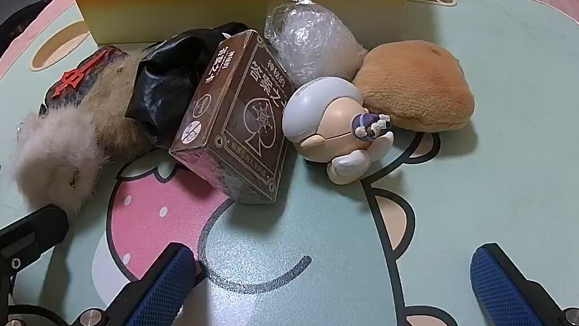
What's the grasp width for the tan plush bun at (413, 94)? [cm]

about 5.2cm

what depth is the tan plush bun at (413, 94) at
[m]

about 0.127m

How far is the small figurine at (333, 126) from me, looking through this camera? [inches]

about 4.5in

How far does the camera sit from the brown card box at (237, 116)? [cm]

about 10.5cm

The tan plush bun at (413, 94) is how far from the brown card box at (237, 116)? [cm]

about 6.8cm

